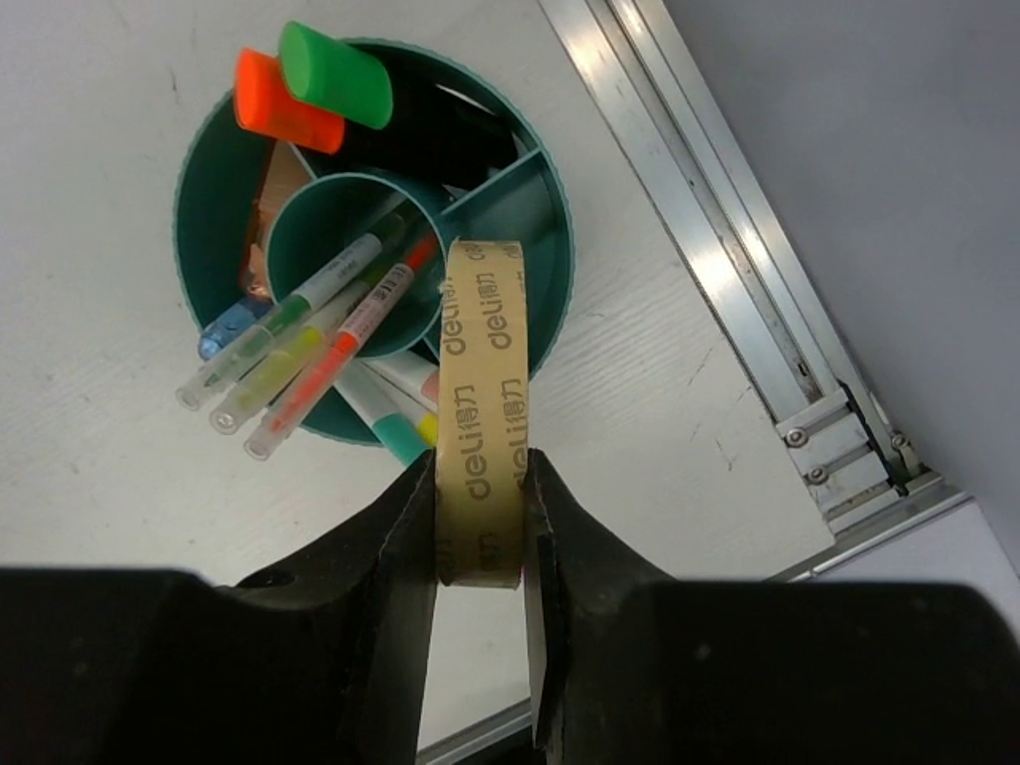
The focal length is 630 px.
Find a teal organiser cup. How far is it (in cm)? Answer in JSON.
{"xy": [518, 206], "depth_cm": 28.9}
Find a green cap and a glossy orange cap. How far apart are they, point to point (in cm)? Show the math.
Green cap: pixel (330, 75), depth: about 19.4 cm
Glossy orange cap: pixel (266, 110), depth: about 19.9 cm
Gap in the image plane: about 2.4 cm
Depth gap = 19.9 - 19.4 = 0.5 cm
Distance = sqrt(gap in the image plane^2 + depth gap^2) = sqrt(2.4^2 + 0.5^2) = 2.5 cm
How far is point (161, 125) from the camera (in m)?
0.304
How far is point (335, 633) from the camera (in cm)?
4.7
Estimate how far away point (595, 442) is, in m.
0.357
